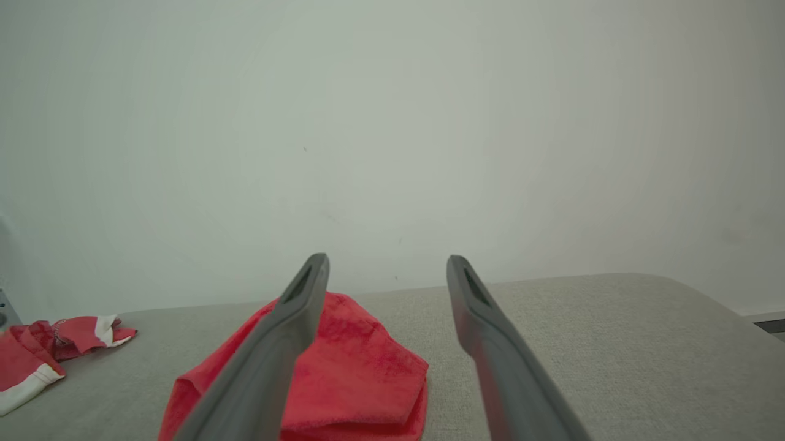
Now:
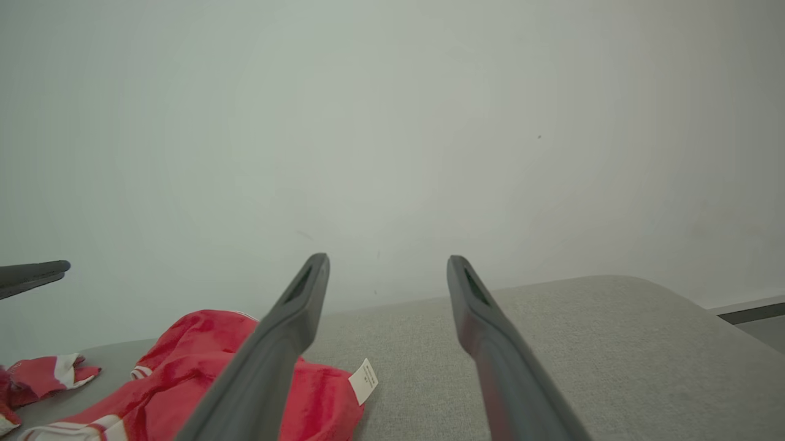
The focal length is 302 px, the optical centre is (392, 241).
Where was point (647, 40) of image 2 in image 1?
[692, 35]
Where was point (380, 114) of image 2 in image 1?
[412, 100]
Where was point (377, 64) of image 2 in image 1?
[412, 50]
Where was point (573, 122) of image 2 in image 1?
[608, 116]
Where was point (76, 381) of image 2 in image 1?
[114, 340]
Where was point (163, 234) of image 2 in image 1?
[195, 209]
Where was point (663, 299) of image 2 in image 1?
[691, 298]
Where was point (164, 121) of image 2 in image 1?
[201, 99]
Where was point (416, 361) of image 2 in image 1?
[440, 341]
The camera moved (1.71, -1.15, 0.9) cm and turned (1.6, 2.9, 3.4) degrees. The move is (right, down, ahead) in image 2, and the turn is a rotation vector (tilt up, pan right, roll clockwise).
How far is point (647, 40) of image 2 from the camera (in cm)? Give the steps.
Match in image 1: (692, 35)
Lens distortion: too large to triangulate
Depth by eye ≈ 53.0 cm
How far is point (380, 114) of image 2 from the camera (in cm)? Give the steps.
Match in image 1: (412, 100)
Lens distortion: small
With the camera's turn undone = (412, 100) rotated by (-1.6, -2.9, -3.4) degrees = (389, 110)
Disparity in x = 389 - 380 = 9 px, too small to triangulate
Depth by eye ≈ 61.0 cm
